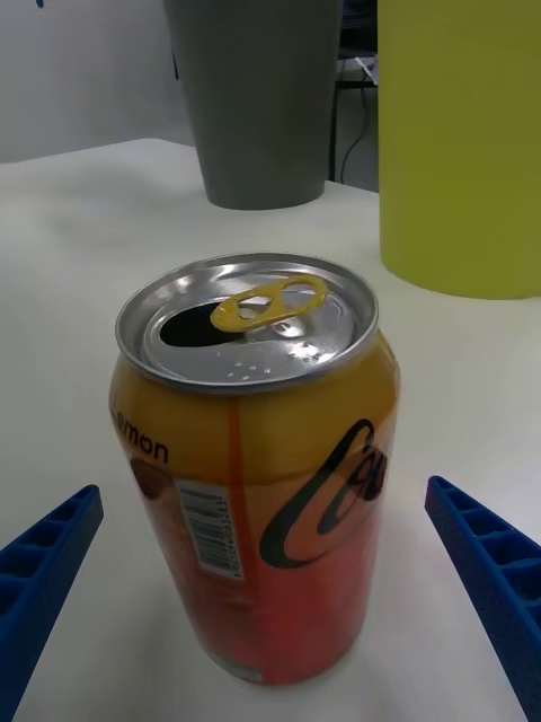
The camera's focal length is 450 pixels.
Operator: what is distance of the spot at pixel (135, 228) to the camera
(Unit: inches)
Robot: 20.9
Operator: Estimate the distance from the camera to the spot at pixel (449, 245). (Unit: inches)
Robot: 12.9
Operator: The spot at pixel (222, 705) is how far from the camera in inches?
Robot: 5.5
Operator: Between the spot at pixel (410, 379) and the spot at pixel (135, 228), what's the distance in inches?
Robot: 15.7
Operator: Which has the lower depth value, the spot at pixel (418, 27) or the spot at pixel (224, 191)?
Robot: spot at pixel (418, 27)
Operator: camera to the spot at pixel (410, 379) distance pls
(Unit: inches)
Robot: 10.7
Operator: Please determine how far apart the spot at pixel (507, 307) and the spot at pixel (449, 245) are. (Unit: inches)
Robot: 2.5
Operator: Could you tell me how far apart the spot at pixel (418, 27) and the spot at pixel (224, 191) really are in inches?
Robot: 12.8
